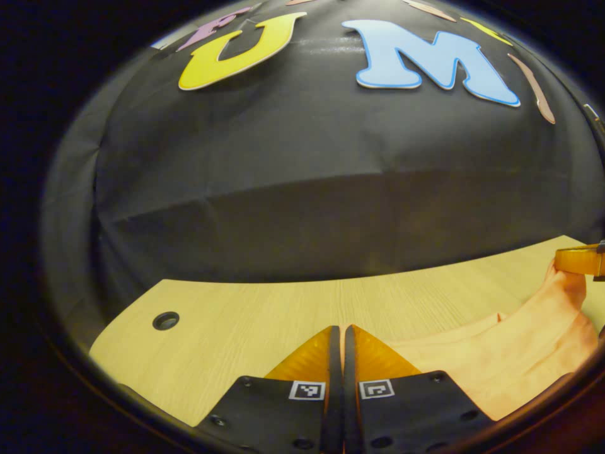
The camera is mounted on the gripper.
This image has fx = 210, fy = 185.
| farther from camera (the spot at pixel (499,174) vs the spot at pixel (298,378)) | The spot at pixel (499,174). |
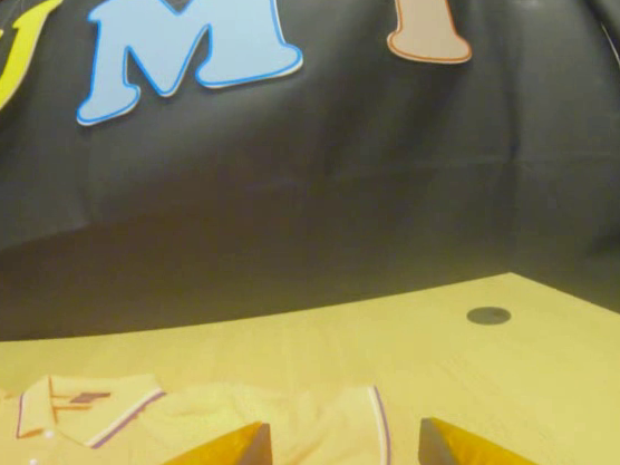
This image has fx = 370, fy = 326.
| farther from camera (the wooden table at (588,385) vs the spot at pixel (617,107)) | The spot at pixel (617,107). |
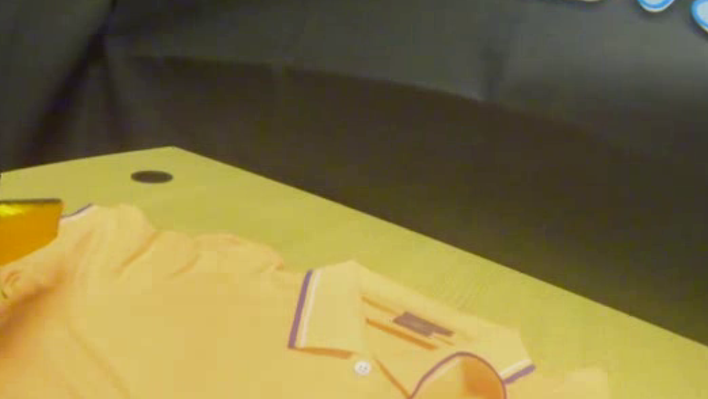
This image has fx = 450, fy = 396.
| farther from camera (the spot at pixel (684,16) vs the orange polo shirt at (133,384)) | The spot at pixel (684,16). |
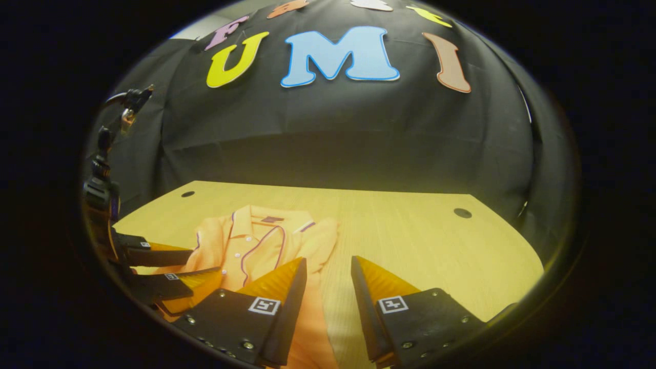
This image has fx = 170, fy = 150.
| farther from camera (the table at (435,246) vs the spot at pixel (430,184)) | The spot at pixel (430,184). |
